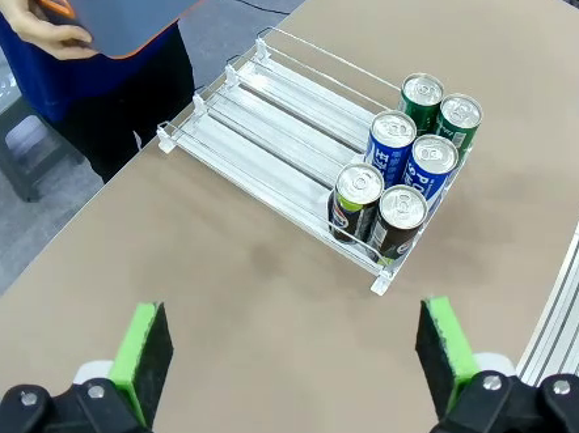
Estimate the actual length of the blue-and-white can at x=434, y=156. No need to be exact. Say it as you would aloud.
Six centimetres
How much jaw opening does the blue-and-white can at x=434, y=156 require? No need to be exact. Say it as you would aloud.
Five centimetres
Measure how far the blue-and-white can at x=434, y=156 and the blue-grey bin at x=126, y=12 are from each other. No need to be exact. Say it as you would aloud.
Thirty-six centimetres
What's the distance from my viewpoint to the blue-grey bin at x=126, y=12? No need to be exact. Say it as you would aloud.
Forty-five centimetres
i need the depth for the blue-and-white can at x=434, y=156
No need to be exact. Say it as you would aloud.
Forty-nine centimetres
